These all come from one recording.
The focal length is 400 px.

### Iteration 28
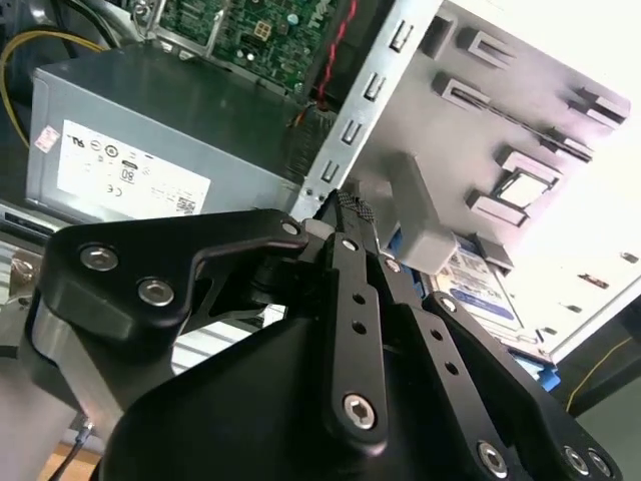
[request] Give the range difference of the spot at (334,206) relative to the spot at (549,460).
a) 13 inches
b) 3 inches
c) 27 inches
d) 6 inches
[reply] b
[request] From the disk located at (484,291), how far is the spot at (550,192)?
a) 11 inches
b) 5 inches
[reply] b
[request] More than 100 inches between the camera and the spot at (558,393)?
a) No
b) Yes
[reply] a
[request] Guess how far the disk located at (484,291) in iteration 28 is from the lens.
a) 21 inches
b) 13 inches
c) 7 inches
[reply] b

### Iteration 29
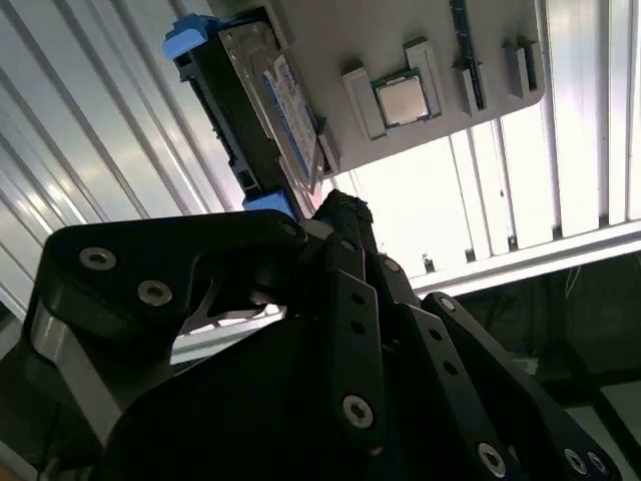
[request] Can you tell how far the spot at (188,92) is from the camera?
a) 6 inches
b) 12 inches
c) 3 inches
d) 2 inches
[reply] b

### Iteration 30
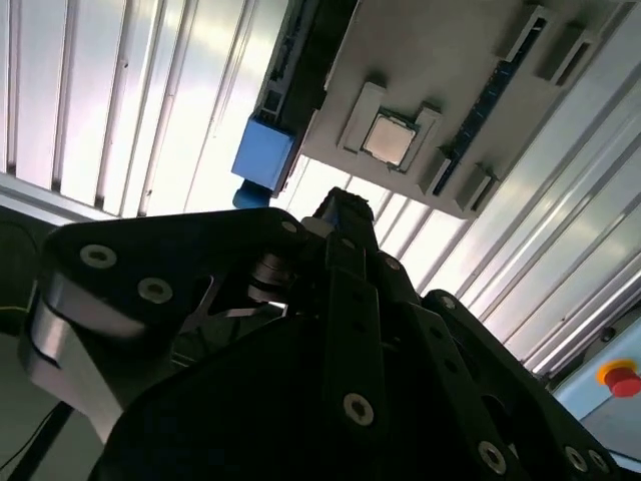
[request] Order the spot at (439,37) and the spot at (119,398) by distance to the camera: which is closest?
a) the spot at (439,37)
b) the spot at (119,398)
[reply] b
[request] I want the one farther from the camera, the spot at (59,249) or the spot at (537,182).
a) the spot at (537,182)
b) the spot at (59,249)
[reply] a
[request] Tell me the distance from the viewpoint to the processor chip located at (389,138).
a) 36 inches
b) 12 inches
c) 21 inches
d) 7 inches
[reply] b
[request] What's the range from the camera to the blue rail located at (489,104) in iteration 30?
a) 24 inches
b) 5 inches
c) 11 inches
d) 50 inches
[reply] c
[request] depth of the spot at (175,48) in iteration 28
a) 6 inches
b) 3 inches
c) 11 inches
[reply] c

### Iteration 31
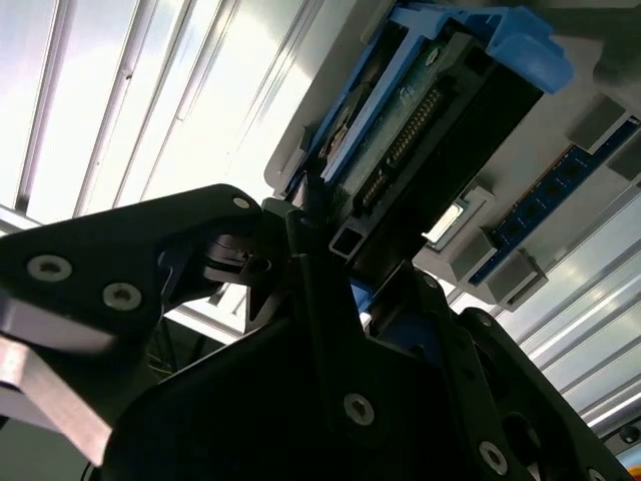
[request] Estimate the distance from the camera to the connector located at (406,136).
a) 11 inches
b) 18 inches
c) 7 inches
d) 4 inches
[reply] d
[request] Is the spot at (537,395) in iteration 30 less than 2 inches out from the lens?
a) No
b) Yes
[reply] a
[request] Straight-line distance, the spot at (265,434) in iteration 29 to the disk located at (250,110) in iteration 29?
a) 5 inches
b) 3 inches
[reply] a
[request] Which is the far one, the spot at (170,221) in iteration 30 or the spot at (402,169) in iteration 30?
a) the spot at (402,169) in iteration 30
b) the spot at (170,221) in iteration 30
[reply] a
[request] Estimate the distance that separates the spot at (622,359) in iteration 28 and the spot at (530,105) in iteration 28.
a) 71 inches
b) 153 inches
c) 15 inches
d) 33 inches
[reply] a
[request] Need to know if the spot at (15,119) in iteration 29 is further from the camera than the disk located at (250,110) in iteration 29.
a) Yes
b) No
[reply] a
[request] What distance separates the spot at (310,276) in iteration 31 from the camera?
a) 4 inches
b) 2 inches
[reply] a
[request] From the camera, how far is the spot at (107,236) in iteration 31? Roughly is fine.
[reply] 3 inches
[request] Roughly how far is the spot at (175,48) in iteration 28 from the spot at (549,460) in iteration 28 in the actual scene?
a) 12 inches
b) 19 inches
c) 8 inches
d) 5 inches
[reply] a
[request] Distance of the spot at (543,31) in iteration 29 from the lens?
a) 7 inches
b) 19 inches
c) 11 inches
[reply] c
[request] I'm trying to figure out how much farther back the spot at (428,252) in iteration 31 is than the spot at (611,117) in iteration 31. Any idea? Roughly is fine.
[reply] 2 inches
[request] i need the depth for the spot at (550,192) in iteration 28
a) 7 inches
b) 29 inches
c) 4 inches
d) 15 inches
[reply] d
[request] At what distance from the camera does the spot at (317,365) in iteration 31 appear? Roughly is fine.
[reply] 3 inches
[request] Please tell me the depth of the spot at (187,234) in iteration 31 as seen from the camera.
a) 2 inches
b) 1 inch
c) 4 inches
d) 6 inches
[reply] c
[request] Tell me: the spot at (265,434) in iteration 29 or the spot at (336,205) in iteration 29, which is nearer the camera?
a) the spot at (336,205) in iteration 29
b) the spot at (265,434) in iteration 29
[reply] b
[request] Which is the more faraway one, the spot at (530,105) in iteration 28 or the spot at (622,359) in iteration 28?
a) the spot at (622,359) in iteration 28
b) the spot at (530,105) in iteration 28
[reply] a
